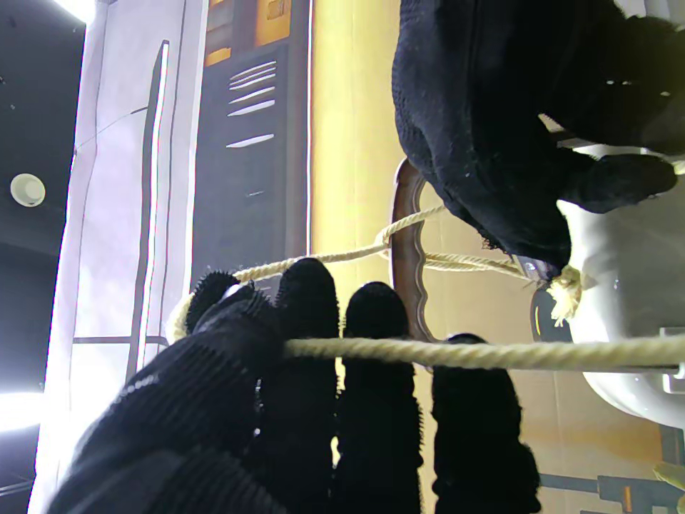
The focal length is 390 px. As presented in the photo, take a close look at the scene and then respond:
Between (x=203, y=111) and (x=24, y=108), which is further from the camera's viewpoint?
(x=24, y=108)

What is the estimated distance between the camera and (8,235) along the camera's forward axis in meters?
1.517

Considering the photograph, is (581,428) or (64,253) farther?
(64,253)

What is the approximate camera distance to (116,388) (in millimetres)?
553

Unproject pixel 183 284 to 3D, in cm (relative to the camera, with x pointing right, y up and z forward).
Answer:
(-23.9, -4.1, 55.6)

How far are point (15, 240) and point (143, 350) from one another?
1527 mm

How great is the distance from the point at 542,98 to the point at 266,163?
47.0cm

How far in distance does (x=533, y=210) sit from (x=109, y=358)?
0.643 m

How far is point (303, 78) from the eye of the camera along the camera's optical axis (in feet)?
1.834

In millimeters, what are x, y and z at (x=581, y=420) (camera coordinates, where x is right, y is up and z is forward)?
(216, -150, 382)

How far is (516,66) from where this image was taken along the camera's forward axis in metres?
0.110

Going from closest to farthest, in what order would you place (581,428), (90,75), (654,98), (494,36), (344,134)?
(494,36) < (654,98) < (581,428) < (344,134) < (90,75)

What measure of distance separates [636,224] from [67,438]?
747 mm

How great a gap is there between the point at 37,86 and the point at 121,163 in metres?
1.616

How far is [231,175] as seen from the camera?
56.5 cm

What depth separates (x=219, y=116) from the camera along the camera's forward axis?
0.592 m

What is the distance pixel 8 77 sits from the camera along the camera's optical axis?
62.72 inches

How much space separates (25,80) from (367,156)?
201.5 cm

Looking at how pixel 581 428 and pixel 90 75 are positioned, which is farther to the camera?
pixel 90 75

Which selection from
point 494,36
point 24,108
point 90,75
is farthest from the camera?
point 24,108

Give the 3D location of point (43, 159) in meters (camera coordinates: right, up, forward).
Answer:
(-1.414, 0.466, 1.678)

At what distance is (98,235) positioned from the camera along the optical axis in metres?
0.637

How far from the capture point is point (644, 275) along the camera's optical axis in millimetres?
196
